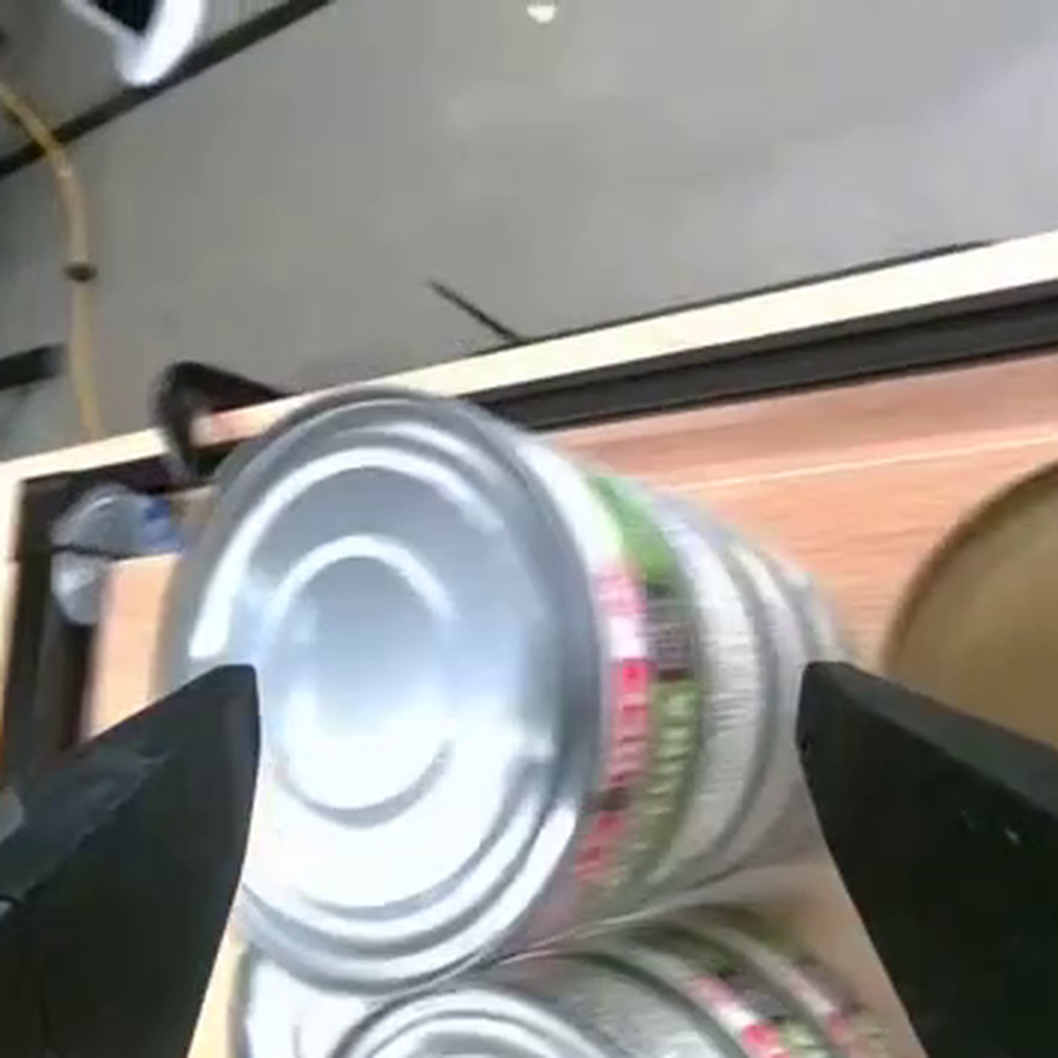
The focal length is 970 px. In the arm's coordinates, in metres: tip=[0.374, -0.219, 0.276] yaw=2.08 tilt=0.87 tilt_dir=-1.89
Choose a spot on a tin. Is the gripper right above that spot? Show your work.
Tin: pixel (496, 624)
Where the gripper would land: (586, 707)
Gap right in the image ≈ -0.013 m
Gap up in the image ≈ 0.010 m
Image right, in the arm's axes = (cos(yaw), sin(yaw)) = (cos(2.08), sin(2.08)) = (-0.487, 0.873)
Image up, in the arm's axes = (-sin(yaw), cos(yaw)) = (-0.873, -0.487)
Move = gap right × image right + gap up × image up = -0.013 × (-0.487, 0.873) + 0.010 × (-0.873, -0.487) = (-0.002, -0.016) m
Goal = tip + move = (0.374, -0.219) + (-0.002, -0.016) = (0.372, -0.235) m
Distance to move = √((-0.002)² + (-0.016)²) = 0.016 m
Lined up (within 0.02 m)? 0.016 < 0.02, so yes
